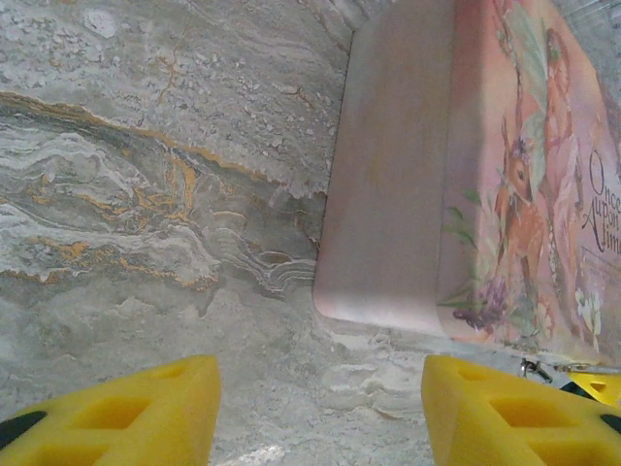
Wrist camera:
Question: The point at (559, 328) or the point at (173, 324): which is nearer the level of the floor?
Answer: the point at (173, 324)

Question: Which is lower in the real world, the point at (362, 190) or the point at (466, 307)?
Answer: the point at (362, 190)

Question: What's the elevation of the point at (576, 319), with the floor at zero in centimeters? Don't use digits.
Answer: nine centimetres

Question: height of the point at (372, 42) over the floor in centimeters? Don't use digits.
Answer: two centimetres

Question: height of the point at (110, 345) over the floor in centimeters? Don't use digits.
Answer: zero centimetres

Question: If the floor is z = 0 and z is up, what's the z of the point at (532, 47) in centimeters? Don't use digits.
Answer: nine centimetres

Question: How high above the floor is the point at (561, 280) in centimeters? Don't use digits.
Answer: nine centimetres

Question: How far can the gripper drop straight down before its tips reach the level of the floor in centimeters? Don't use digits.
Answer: eight centimetres

